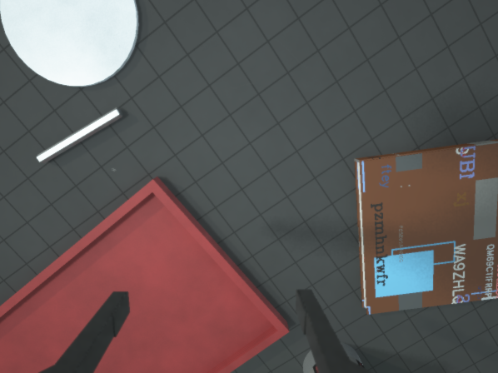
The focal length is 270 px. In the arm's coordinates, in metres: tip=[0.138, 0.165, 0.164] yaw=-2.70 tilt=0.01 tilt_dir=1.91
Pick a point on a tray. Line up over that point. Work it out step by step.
Tray: pixel (164, 285)
Where the gripper would land: (223, 214)
Offset right in the image ≈ -0.053 m
Offset up in the image ≈ -0.066 m
Image right, in the arm's axes = (cos(yaw), sin(yaw)) = (cos(-2.70), sin(-2.70)) = (-0.904, -0.427)
Image up, in the arm's axes = (-sin(yaw), cos(yaw)) = (0.427, -0.904)
Move = offset right × image right + offset up × image up = -0.053 × (-0.904, -0.427) + (-0.066) × (0.427, -0.904) = (0.020, 0.082) m
New position = tip + move = (0.138, 0.165) + (0.020, 0.082) = (0.158, 0.247) m
Length of the move = √(0.020² + 0.082²) = 0.084 m
Lined up before the move (within 0.02 m)? 0.084 ≥ 0.02, so no
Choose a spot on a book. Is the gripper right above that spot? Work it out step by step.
Book: pixel (475, 221)
Where the gripper would land: (223, 214)
Offset right in the image ≈ 0.210 m
Offset up in the image ≈ -0.003 m
Image right, in the arm's axes = (cos(yaw), sin(yaw)) = (cos(-2.70), sin(-2.70)) = (-0.904, -0.427)
Image up, in the arm's axes = (-sin(yaw), cos(yaw)) = (0.427, -0.904)
Move = offset right × image right + offset up × image up = 0.210 × (-0.904, -0.427) + (-0.003) × (0.427, -0.904) = (-0.191, -0.087) m
New position = tip + move = (0.138, 0.165) + (-0.191, -0.087) = (-0.053, 0.078) m
Length of the move = √((-0.191)² + (-0.087)²) = 0.210 m
Lined up (within 0.02 m)? 0.210 ≥ 0.02, so no
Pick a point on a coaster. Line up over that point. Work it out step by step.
Coaster: pixel (70, 24)
Where the gripper would land: (223, 214)
Offset right in the image ≈ -0.110 m
Offset up in the image ≈ 0.148 m
Image right, in the arm's axes = (cos(yaw), sin(yaw)) = (cos(-2.70), sin(-2.70)) = (-0.904, -0.427)
Image up, in the arm's axes = (-sin(yaw), cos(yaw)) = (0.427, -0.904)
Move = offset right × image right + offset up × image up = -0.110 × (-0.904, -0.427) + 0.148 × (0.427, -0.904) = (0.163, -0.087) m
New position = tip + move = (0.138, 0.165) + (0.163, -0.087) = (0.301, 0.078) m
Length of the move = √(0.163² + (-0.087)²) = 0.185 m
Lined up before the move (within 0.02 m)? 0.185 ≥ 0.02, so no
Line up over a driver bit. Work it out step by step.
Driver bit: pixel (80, 135)
Where the gripper would land: (223, 214)
Offset right in the image ≈ -0.111 m
Offset up in the image ≈ 0.068 m
Image right, in the arm's axes = (cos(yaw), sin(yaw)) = (cos(-2.70), sin(-2.70)) = (-0.904, -0.427)
Image up, in the arm's axes = (-sin(yaw), cos(yaw)) = (0.427, -0.904)
Move = offset right × image right + offset up × image up = -0.111 × (-0.904, -0.427) + 0.068 × (0.427, -0.904) = (0.129, -0.014) m
New position = tip + move = (0.138, 0.165) + (0.129, -0.014) = (0.267, 0.151) m
Length of the move = √(0.129² + (-0.014)²) = 0.130 m
Lined up before the move (within 0.02 m)? 0.130 ≥ 0.02, so no
